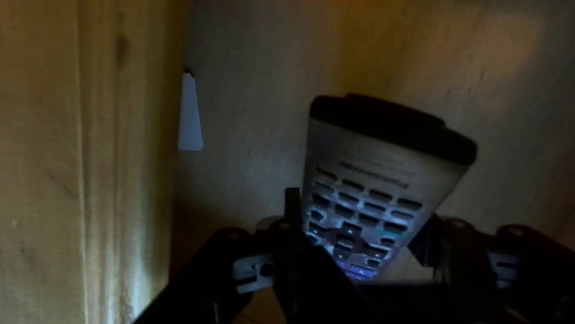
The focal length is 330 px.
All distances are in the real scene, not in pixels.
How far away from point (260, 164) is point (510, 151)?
0.519ft

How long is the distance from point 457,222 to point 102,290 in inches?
5.08

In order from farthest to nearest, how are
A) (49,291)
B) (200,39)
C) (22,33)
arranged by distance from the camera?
(200,39) > (49,291) > (22,33)

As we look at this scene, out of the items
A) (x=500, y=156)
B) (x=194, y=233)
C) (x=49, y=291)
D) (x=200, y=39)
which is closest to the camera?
(x=49, y=291)

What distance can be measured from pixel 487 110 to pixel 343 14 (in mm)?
97

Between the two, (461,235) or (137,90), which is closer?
(137,90)

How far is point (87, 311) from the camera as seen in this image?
0.111 metres

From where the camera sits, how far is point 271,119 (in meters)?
0.231

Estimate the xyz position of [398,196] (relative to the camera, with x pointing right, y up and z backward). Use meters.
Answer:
(0.036, -0.011, -0.111)

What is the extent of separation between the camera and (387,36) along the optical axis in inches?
7.42

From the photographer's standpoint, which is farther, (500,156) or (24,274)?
(500,156)

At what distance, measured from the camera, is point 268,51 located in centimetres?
21.6

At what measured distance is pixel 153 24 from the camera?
0.088 metres

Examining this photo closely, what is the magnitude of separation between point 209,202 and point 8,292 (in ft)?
0.516

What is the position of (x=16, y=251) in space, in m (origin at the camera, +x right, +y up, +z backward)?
(-0.095, -0.030, -0.114)

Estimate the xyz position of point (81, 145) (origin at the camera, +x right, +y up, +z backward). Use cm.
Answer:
(-5.8, 0.5, -9.2)

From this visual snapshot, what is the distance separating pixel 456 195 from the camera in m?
0.202

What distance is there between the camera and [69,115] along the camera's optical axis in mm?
89

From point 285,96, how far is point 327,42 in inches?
1.73

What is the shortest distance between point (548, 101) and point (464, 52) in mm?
49

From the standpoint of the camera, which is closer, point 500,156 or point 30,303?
point 30,303

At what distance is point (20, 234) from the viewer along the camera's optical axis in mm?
111

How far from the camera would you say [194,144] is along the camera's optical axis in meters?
0.262
